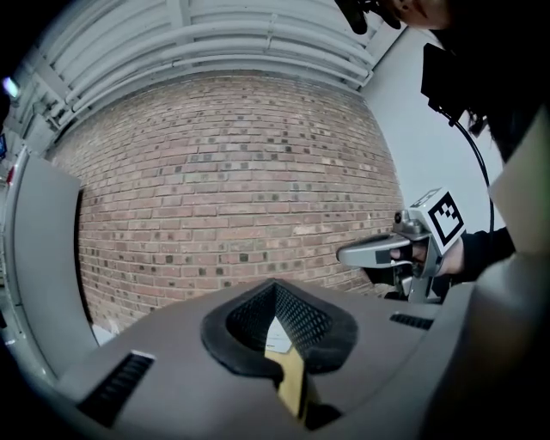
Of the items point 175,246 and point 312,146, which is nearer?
point 175,246

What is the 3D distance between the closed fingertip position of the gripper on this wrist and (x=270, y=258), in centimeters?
52.8

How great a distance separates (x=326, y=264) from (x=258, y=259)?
37.2cm

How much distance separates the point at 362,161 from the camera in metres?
0.822

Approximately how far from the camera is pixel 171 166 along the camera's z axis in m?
0.585

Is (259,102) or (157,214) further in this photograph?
(259,102)

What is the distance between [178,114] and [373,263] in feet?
3.950

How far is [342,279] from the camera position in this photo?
0.668 metres

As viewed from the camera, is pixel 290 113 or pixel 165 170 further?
pixel 290 113

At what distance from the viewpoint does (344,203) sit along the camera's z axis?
2.413 feet

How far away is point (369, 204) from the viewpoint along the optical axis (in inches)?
30.55

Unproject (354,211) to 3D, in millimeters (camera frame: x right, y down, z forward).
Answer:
(510, -34, 742)

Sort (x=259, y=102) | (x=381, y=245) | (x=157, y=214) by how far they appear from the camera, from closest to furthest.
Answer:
(x=381, y=245) < (x=157, y=214) < (x=259, y=102)

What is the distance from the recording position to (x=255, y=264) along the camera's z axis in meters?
0.600

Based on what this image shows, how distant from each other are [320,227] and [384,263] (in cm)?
55.6

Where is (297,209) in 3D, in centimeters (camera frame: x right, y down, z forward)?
(12.7, -4.2, 67.5)

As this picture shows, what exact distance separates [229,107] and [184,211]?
0.738 m

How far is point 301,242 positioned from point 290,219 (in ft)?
0.433

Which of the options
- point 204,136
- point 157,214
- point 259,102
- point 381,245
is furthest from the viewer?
point 259,102

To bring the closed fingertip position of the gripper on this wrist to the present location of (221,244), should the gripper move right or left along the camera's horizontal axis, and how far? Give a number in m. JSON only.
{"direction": "left", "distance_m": 0.257}

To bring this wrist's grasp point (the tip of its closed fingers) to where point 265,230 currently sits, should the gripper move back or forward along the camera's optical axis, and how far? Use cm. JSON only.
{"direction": "forward", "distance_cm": 52.1}

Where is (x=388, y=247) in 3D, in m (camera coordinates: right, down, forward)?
(0.151, 0.040, 0.137)

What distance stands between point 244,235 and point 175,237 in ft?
1.144

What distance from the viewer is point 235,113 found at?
694 millimetres

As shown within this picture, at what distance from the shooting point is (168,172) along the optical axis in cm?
57.8

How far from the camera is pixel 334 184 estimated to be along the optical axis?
740mm

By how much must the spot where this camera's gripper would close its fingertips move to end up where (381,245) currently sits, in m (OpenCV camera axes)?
(0.139, -0.015, 0.034)
